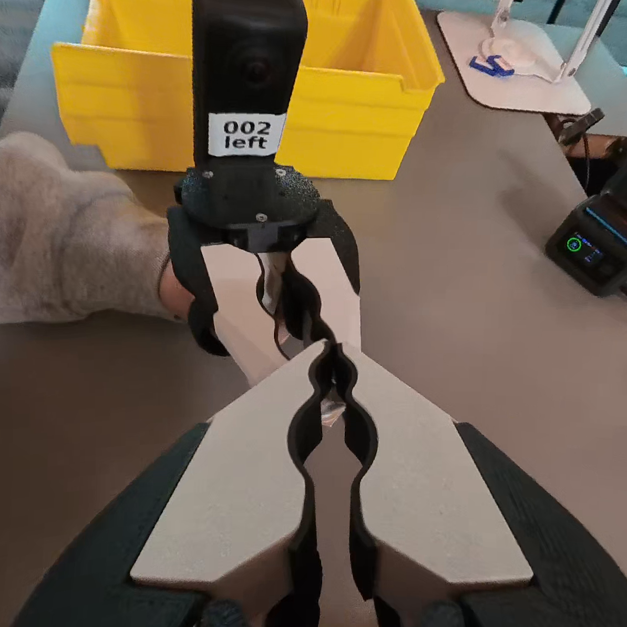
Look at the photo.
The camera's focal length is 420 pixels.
Operator: Checking: how far is the surface at x=128, y=535 from the surface at x=481, y=52?
Robot: 71.1 cm.
Operator: What depth does the camera see the surface at x=38, y=293 at?
Robot: 28.8 cm.
Operator: So is the surface at x=481, y=52 further from the camera than 100 cm, would you say? (Y/N)
Robot: N.
Operator: What distance is the surface at x=401, y=508 from the camera at?
Robot: 7.0 cm.
Operator: Please report the distance between the lens and the surface at x=216, y=269.
Robot: 20.5 cm.
Operator: Can you tell how far the surface at x=286, y=151 is from the camera?
Robot: 40.8 cm.
Operator: Relative to the camera, is the surface at x=511, y=60 farther off than the surface at x=128, y=535? (Y/N)
Robot: Y.
Operator: How far from the surface at x=401, y=508 is the surface at x=216, y=269?
Robot: 15.6 cm.
